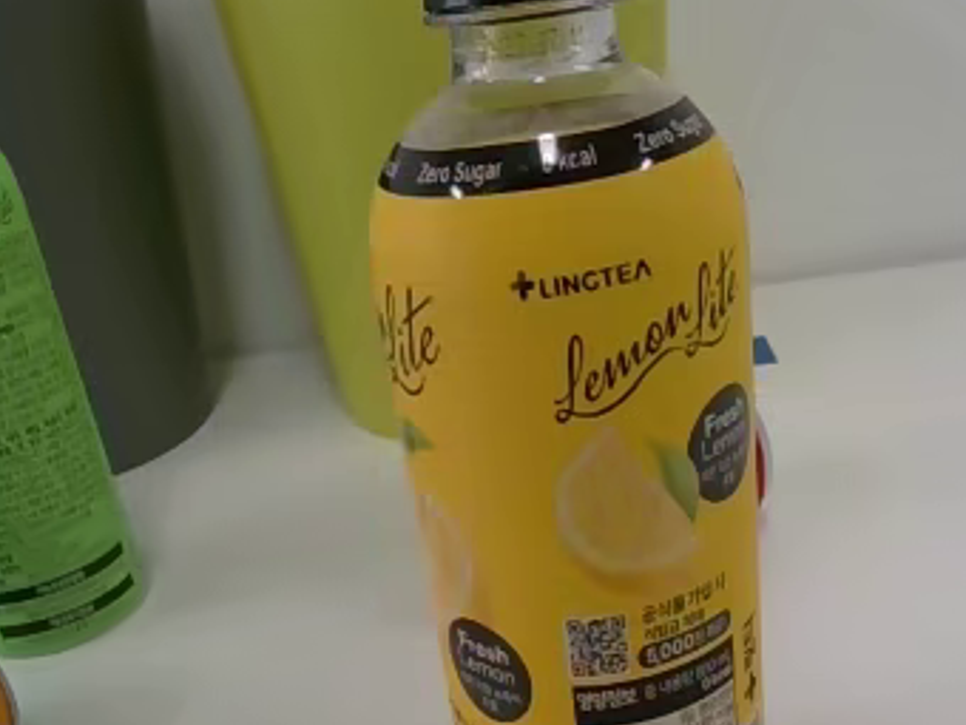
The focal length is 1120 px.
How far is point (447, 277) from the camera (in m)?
0.164
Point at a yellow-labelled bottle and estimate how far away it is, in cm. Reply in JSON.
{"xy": [561, 280], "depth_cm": 16.0}
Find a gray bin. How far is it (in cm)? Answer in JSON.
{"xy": [49, 41], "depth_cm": 43.1}
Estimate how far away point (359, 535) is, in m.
0.433
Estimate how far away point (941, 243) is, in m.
0.632
